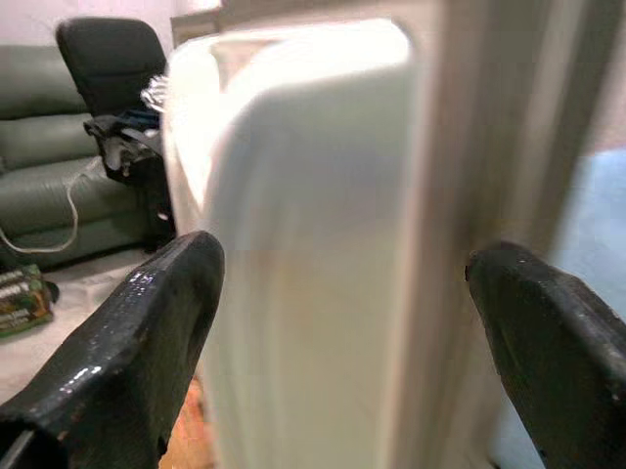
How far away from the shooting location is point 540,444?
7.4 cm

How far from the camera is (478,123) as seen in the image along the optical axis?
0.343 ft

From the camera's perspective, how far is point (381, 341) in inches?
5.36

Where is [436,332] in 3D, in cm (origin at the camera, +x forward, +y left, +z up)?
(12.9, -4.1, -3.4)

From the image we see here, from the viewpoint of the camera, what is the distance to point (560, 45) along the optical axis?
9.5 cm

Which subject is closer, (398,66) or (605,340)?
(605,340)

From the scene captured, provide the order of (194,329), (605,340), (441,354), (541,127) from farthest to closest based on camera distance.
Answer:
(441,354) > (541,127) > (194,329) > (605,340)

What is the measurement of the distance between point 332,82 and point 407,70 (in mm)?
20

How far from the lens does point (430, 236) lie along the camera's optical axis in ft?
0.38

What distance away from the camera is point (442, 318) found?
0.414 ft

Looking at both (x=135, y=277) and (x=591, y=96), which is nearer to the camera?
(x=135, y=277)

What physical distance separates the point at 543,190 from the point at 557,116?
0.79 inches

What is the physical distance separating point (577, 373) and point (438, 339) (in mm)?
68

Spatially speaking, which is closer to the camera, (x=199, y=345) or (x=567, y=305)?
(x=567, y=305)

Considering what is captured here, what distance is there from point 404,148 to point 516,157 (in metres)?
0.03

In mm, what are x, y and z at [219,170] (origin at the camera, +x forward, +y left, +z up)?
(123, 29, 18)

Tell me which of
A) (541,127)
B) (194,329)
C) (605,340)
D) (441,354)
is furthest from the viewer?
(441,354)

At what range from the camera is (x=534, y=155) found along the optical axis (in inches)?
4.22

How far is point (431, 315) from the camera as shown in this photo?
12.6 cm

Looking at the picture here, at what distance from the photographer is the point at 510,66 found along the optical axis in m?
0.10

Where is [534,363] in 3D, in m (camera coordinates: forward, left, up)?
(0.075, -0.043, -0.026)
